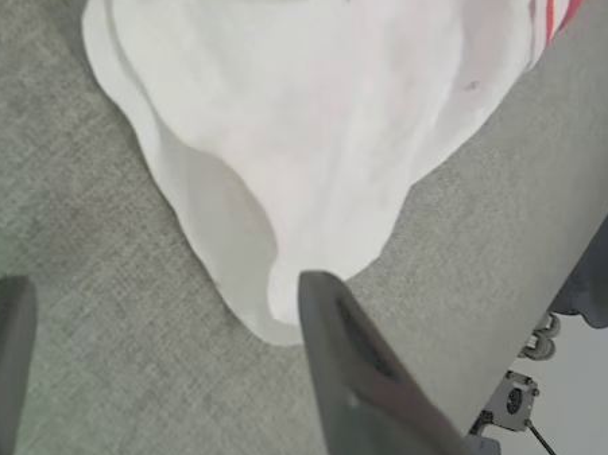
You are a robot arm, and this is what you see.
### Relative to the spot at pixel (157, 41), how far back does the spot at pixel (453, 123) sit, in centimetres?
Around 6 cm

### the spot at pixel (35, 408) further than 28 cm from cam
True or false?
False

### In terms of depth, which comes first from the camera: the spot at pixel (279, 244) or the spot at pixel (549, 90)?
The spot at pixel (279, 244)

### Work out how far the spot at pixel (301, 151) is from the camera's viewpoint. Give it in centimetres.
Around 15 cm

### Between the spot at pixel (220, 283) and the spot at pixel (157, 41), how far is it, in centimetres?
Around 5 cm

